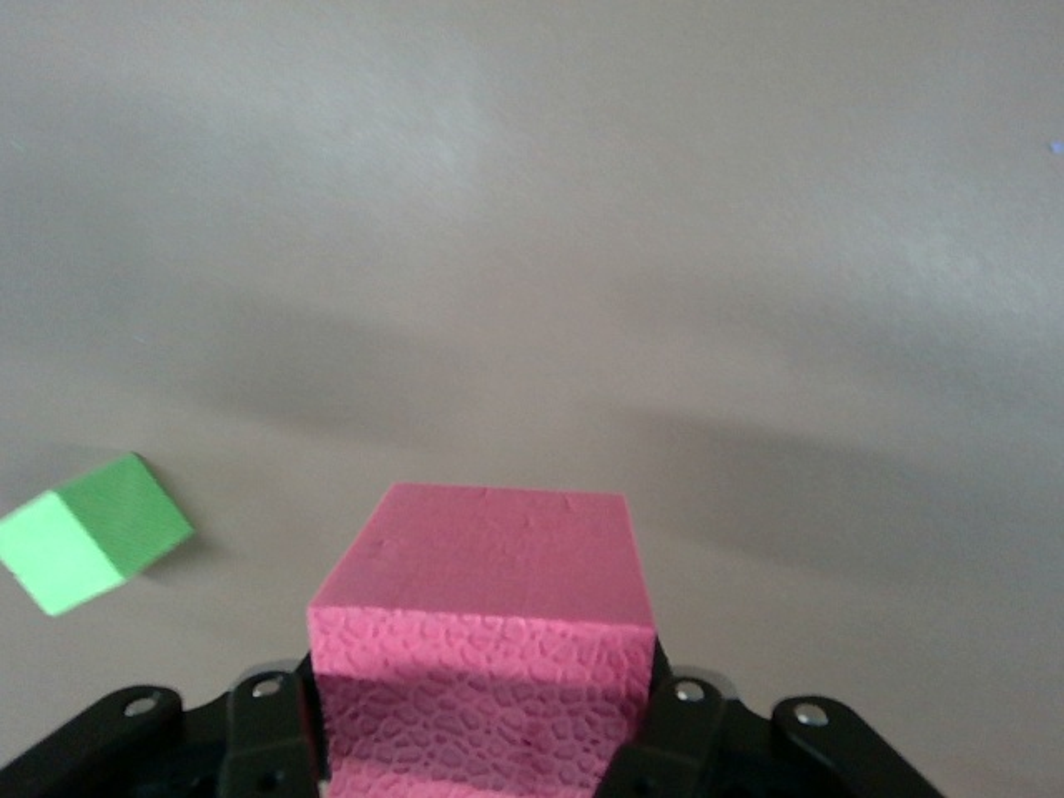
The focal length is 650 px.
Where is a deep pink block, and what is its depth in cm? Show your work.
Pixel: (482, 624)
Endpoints: (311, 640), (654, 640)
Span in the image = 654 − 311 = 343 px
Real span ≈ 6.0 cm
Depth = focal length × real span / span in the image = 650 × 6.0 / 343 = 11.4 cm
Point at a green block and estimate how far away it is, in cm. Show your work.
Pixel: (72, 544)
Endpoints: (60, 485), (119, 583)
Span in the image = √((119 − 60)² + (583 − 485)²) = 114 px
Real span ≈ 6.1 cm
Depth = focal length × real span / span in the image = 650 × 6.1 / 114 = 34.8 cm
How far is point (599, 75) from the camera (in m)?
0.302
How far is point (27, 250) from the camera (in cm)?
36.0
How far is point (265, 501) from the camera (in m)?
0.389
